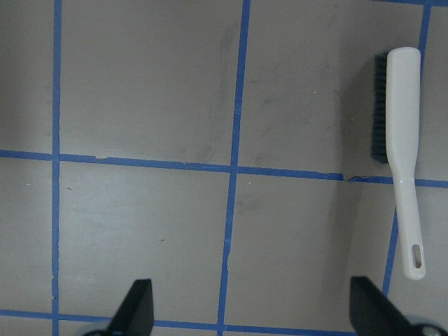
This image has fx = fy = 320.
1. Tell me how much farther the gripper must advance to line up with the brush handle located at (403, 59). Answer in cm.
The brush handle located at (403, 59): 23.5 cm.
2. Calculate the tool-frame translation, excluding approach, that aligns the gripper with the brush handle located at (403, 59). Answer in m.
To line the gripper up with the brush handle located at (403, 59) in its own frame, it should move 0.197 m to the right and 0.165 m up.
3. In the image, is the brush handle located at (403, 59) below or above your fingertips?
In the image, the brush handle located at (403, 59) is above the fingertips.
